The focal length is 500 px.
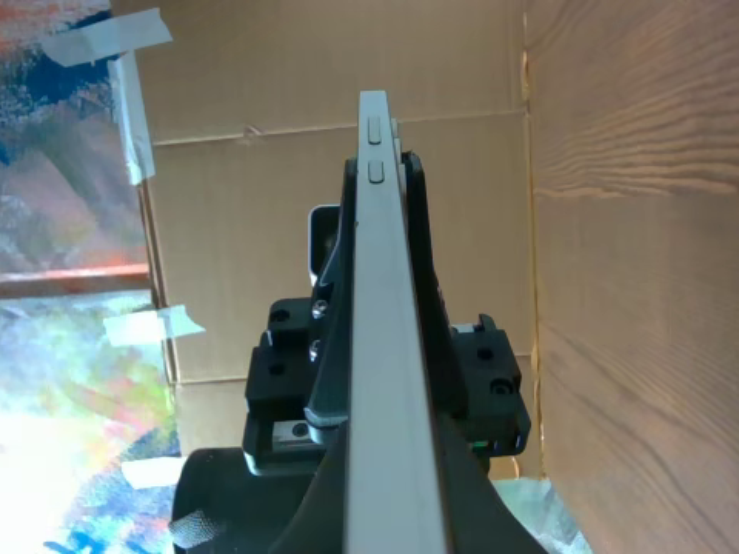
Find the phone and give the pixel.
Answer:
(382, 277)

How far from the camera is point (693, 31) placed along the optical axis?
0.331 metres

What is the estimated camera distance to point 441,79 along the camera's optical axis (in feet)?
2.390

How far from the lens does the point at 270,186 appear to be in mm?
771

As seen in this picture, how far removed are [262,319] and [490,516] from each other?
0.766 metres

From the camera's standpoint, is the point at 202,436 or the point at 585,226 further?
the point at 202,436

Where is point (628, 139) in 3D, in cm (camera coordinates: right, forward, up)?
(23.1, 43.3, 12.2)

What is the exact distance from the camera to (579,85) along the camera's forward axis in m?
0.530

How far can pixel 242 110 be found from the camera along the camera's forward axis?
0.756 metres

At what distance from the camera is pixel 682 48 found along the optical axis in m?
0.345

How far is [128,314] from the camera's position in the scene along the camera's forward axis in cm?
81.6

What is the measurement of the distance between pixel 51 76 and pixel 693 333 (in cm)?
89.5

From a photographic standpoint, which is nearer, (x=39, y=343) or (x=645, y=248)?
(x=645, y=248)

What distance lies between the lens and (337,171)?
762mm

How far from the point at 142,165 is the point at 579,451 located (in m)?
0.748

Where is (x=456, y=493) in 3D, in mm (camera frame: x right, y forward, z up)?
(12, 70, -31)

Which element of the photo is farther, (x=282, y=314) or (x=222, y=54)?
(x=222, y=54)

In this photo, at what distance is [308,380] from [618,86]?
1.371 ft
